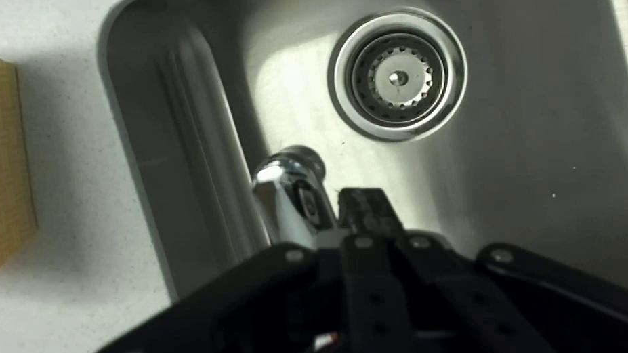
1. Let me know the depth of the drain at (401,75).
(A) 890 mm (B) 469 mm
B
2. What's the depth to the point at (626,67)?
(A) 114 mm (B) 173 mm (C) 261 mm (D) 394 mm
D
3. The point at (175,205) — depth?
(A) 424 mm (B) 1867 mm (C) 889 mm
A
4. Could you estimate how far the point at (216,1) is from the camera?
(A) 443 mm (B) 638 mm (C) 308 mm (D) 918 mm
A
5. How far from the camera would you say the point at (225,162) is?
(A) 484 mm (B) 770 mm (C) 1948 mm (D) 1225 mm
A
6. How far away does the point at (624,251) sit from the point where this was shot?
(A) 883 mm (B) 205 mm (C) 426 mm (D) 1832 mm
C
7. Let me know the depth of the point at (263,135).
(A) 294 mm (B) 492 mm
B
